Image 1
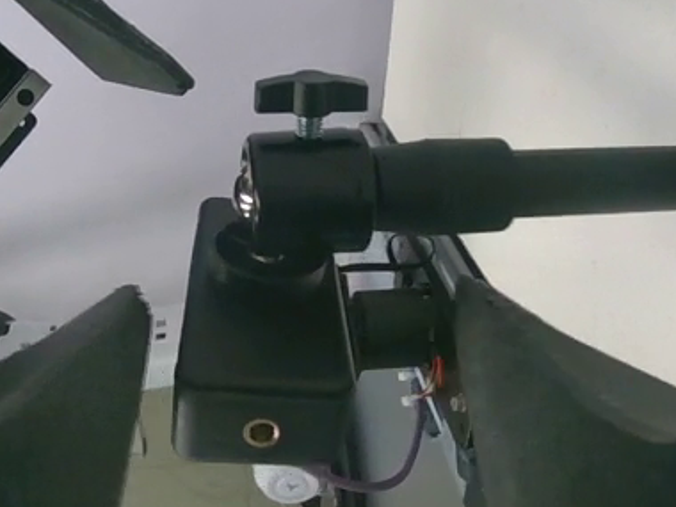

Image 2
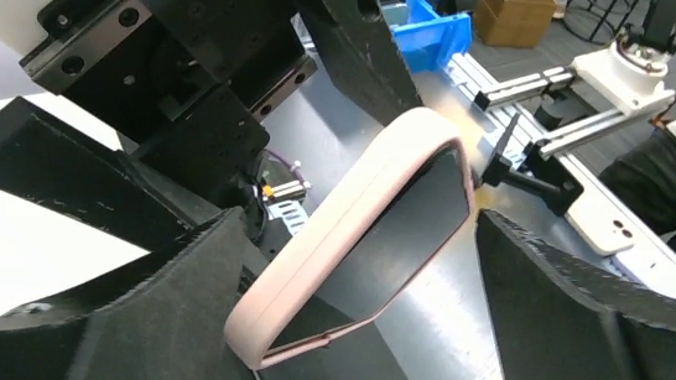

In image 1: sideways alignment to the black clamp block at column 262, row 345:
0.3 inches to the left
